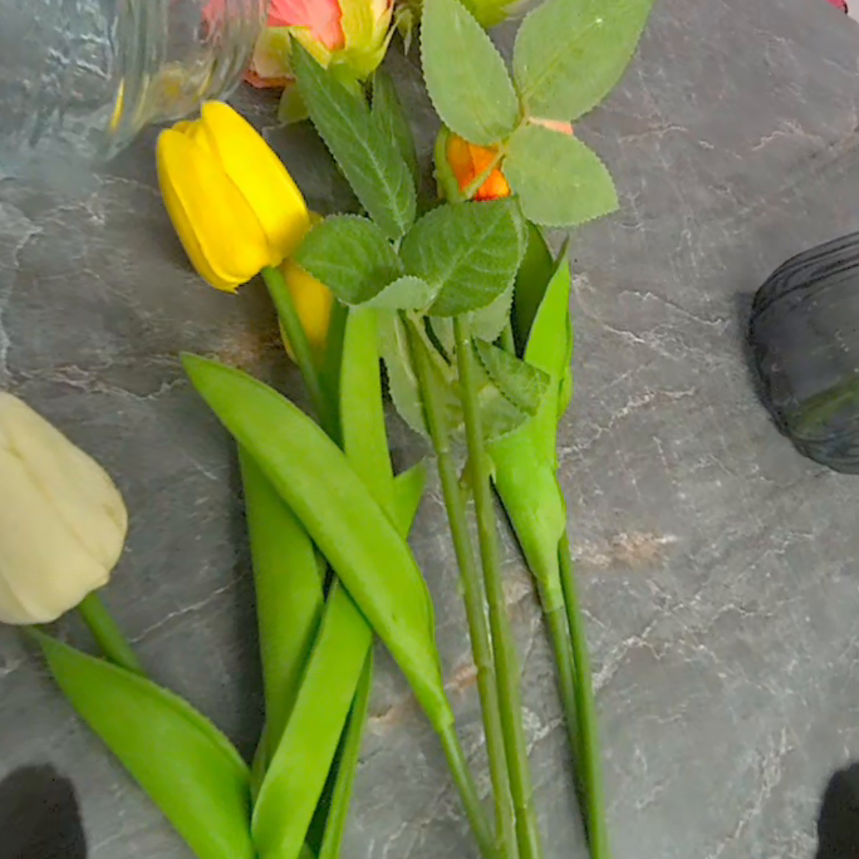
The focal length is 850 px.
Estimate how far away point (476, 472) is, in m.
0.25
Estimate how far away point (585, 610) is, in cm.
29.0
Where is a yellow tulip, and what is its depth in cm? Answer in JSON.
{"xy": [237, 206], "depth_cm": 21.6}
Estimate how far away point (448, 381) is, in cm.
25.5
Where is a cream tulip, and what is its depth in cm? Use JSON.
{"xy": [19, 510], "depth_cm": 16.7}
